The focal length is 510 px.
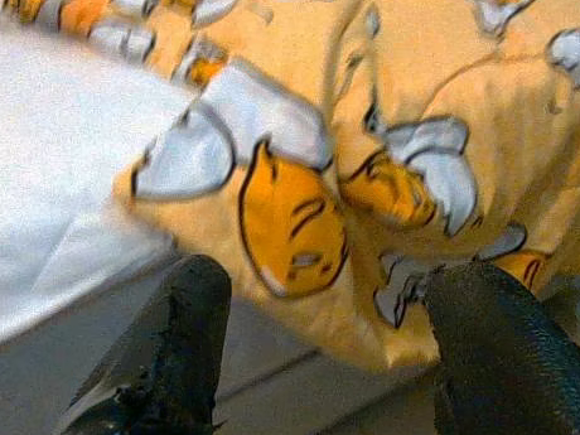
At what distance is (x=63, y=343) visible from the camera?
1.567 feet

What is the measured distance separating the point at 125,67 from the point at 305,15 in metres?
0.252

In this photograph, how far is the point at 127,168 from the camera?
0.491 meters

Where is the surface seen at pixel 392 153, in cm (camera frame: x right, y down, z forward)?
(11.6, -7.2, 57.9)

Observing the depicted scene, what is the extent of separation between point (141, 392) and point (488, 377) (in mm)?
49

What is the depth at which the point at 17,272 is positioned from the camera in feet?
1.485

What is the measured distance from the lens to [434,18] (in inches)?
29.25

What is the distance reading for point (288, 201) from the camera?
492mm

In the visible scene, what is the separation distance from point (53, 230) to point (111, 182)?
0.070 metres

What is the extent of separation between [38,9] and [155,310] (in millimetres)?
854

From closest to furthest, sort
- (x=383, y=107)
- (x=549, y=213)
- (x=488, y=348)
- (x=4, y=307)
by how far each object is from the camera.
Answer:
(x=488, y=348) < (x=4, y=307) < (x=383, y=107) < (x=549, y=213)

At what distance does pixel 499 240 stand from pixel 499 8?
0.341m

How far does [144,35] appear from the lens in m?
0.687

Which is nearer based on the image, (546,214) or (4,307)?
(4,307)

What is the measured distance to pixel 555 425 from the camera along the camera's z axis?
0.059m

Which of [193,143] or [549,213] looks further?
[549,213]

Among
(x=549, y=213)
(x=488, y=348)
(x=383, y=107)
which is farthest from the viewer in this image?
(x=549, y=213)

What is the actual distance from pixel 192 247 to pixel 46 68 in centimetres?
39.7

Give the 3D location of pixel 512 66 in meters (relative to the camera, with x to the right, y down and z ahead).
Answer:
(0.292, -0.198, 0.673)

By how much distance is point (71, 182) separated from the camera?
50.0 centimetres

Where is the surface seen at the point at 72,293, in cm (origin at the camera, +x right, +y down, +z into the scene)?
(-19.8, 6.9, 46.2)

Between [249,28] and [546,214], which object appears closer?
[249,28]

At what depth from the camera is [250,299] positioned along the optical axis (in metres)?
0.494
